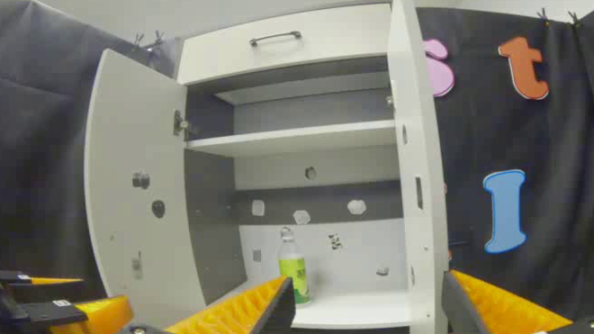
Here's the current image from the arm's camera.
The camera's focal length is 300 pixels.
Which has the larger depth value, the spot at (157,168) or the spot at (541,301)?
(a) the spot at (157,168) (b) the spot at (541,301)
b

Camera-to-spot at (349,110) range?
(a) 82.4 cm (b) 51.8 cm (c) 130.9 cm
a

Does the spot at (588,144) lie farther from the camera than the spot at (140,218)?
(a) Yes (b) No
a

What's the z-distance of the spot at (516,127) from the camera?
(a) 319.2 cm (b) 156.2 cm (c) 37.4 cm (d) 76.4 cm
d

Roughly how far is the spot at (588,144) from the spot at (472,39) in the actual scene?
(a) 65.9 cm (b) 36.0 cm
a

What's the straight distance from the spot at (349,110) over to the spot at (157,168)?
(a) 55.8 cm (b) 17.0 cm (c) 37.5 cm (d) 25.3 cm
a

